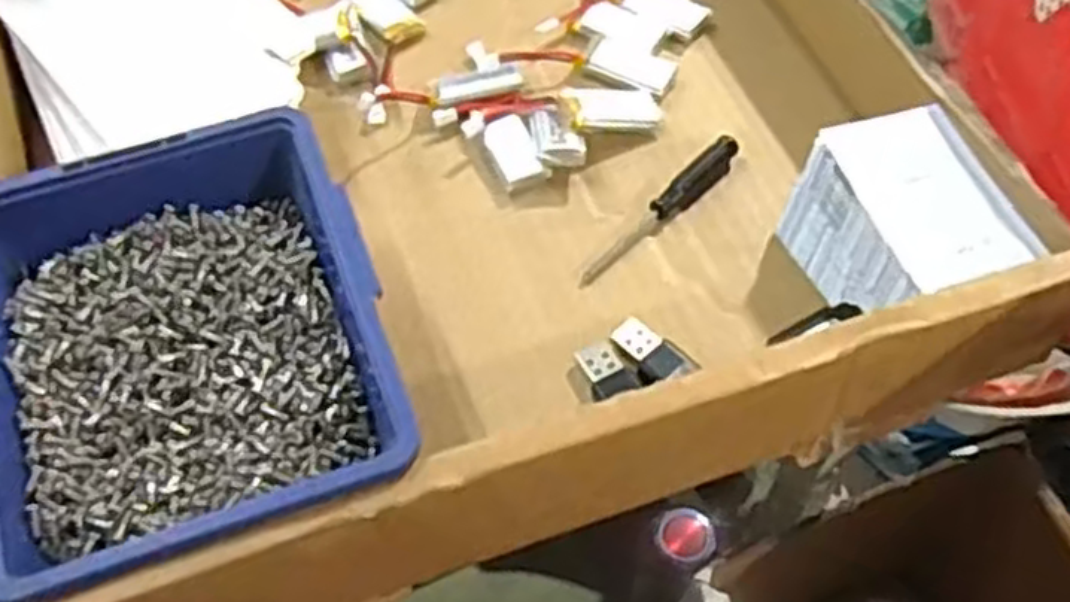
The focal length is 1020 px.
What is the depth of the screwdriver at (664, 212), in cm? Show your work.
Opposite edges: (581, 286), (738, 141)
Physical span across the line of sight ~ 8.4 cm
Span in the image = sqrt((738 - 581)**2 + (286 - 141)**2) = 214 px
Depth = focal length * physical span / span in the image = 1020 * 8.4 / 214 = 40.0 cm
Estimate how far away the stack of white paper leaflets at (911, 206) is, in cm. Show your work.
Opposite edges: (781, 241), (990, 176)
Physical span across the line of sight ~ 7.9 cm
Span in the image = sqrt((990 - 781)**2 + (241 - 176)**2) = 219 px
Depth = focal length * physical span / span in the image = 1020 * 7.9 / 219 = 36.8 cm
